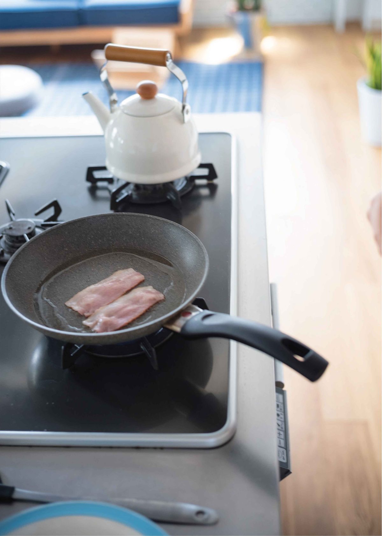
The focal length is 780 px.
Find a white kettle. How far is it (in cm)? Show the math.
Pixel: (146, 125)
Endpoints: (126, 46), (162, 182)
Span in the image = sqrt((162 - 126)^2 + (182 - 46)^2) = 141 px
Actual span ≈ 22.1 cm
Distance from the camera = focal length * actual span / span in the image = 780 * 22.1 / 141 = 122.3 cm
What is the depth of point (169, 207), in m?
1.271
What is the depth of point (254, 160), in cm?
138.8
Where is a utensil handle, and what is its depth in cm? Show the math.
Pixel: (135, 505)
Endpoints: (0, 492), (217, 516)
Span in the image = sqrt((217 - 0)^2 + (516 - 492)^2) = 218 px
Actual span ≈ 23.8 cm
Distance from the camera = focal length * actual span / span in the image = 780 * 23.8 / 218 = 85.2 cm
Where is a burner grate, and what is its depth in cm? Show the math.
Pixel: (123, 347)
Endpoints: (61, 362), (208, 307)
Span in the image = sqrt((208 - 61)^2 + (362 - 307)^2) = 157 px
Actual span ≈ 20.1 cm
Distance from the camera = focal length * actual span / span in the image = 780 * 20.1 / 157 = 99.9 cm
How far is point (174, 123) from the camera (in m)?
1.227
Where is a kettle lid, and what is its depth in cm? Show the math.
Pixel: (147, 101)
Endpoints: (120, 103), (176, 99)
Span in the image = sqrt((176 - 120)^2 + (103 - 99)^2) = 56 px
Actual span ≈ 8.8 cm
Distance from the camera = focal length * actual span / span in the image = 780 * 8.8 / 56 = 122.6 cm
